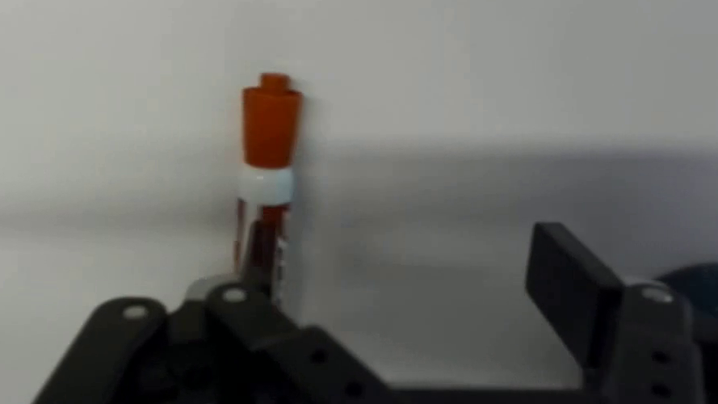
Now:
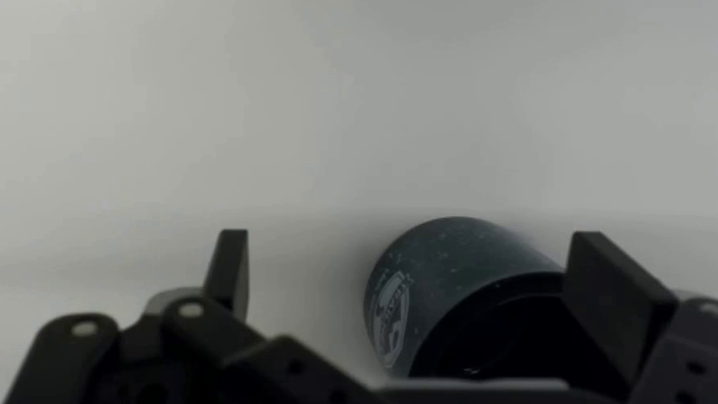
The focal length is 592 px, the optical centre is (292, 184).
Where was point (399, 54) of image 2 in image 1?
[671, 49]
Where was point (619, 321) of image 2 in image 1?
on the gripper
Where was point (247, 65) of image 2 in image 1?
[459, 70]
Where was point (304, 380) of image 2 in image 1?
on the gripper
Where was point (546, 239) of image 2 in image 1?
out of view
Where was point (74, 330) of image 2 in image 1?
on the gripper
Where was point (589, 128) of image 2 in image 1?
out of view
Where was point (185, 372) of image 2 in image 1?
on the gripper
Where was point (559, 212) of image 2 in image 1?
out of view
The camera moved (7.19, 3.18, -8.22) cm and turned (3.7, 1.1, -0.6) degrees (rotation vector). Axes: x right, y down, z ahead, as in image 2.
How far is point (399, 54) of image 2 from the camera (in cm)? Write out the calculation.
Match in image 1: (671, 49)
Lens distortion: small
Corrected for the turn = (671, 49) rotated by (-3.7, -1.1, 0.6) degrees = (652, 94)
Shift in x = 652 - 399 = 253 px
Pixels from centre = 652 - 292 = 360 px
Depth = (focal length * move right - pixels from centre * move ahead) / shift = (592 * 7.19 - 360 * (-8.22)) / 253 = (4256.48 - (-2959.2)) / 253 = 7215.68 / 253 = 28.5 cm
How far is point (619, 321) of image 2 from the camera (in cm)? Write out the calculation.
Match in image 1: it moves with the camera, so can't triangulate
Depth by eye ≈ 13.4 cm
